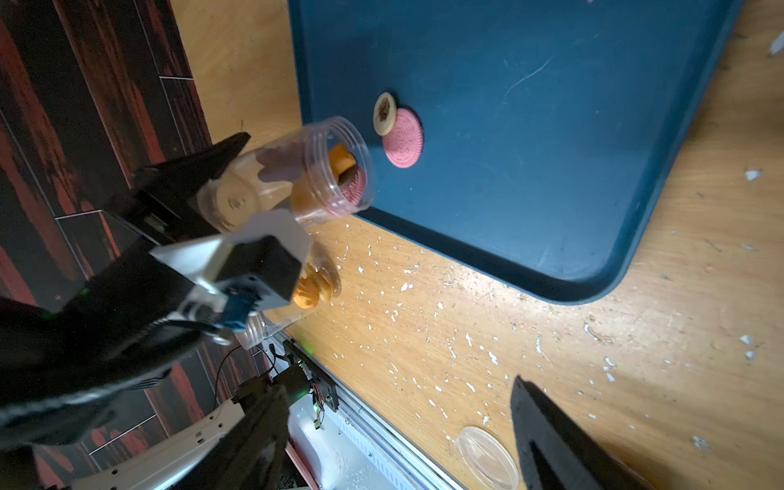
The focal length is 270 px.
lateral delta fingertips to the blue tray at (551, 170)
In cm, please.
8.9 cm to the right, roughly.
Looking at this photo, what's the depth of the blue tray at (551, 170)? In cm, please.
Maybe 16.0 cm.
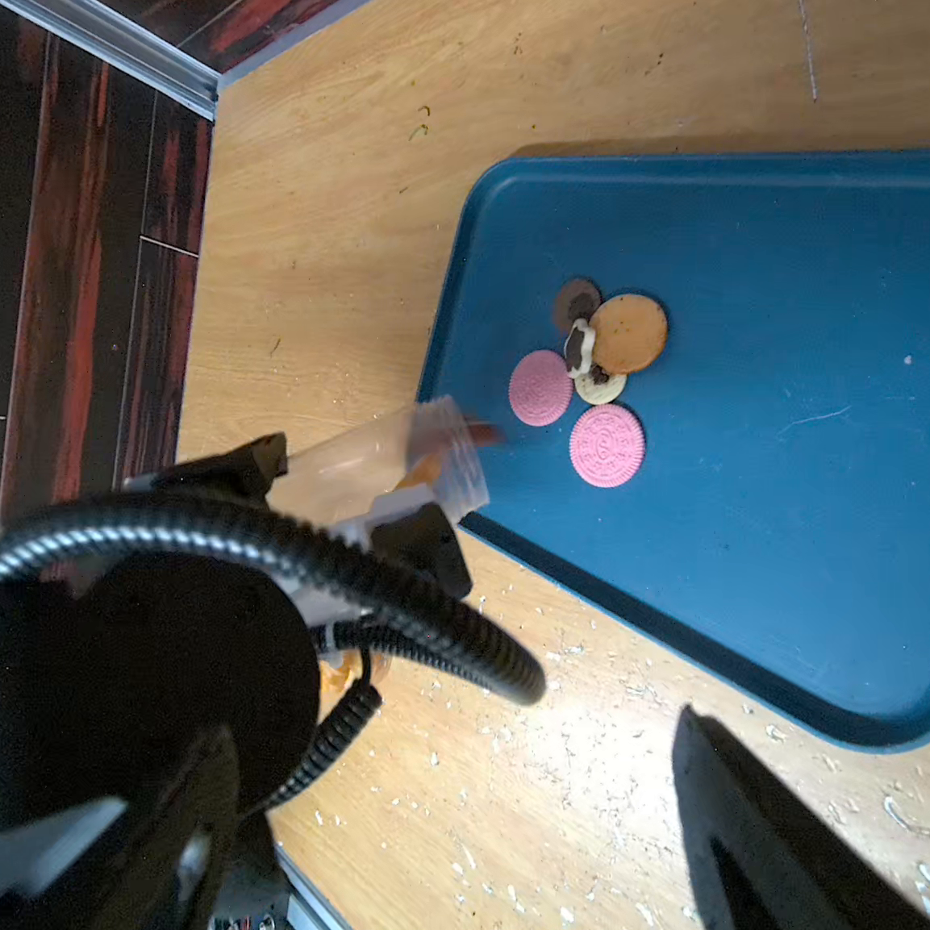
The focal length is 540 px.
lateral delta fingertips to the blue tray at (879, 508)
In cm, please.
17.6 cm to the right, roughly.
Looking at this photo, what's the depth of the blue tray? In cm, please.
Maybe 22.3 cm.
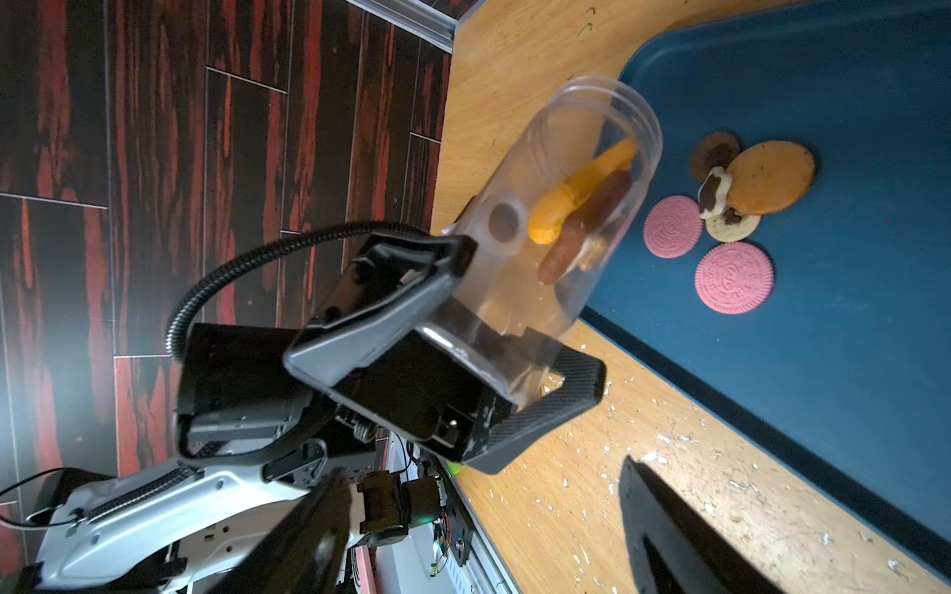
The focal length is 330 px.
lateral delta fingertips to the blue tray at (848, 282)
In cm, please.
18.7 cm to the right, roughly.
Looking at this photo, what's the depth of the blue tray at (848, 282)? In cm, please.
Maybe 17.0 cm.
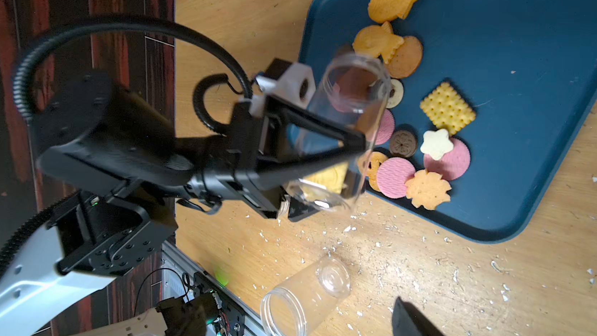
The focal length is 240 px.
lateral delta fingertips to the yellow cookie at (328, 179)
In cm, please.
2.3 cm to the right, roughly.
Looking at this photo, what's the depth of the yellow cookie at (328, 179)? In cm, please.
Maybe 18.2 cm.
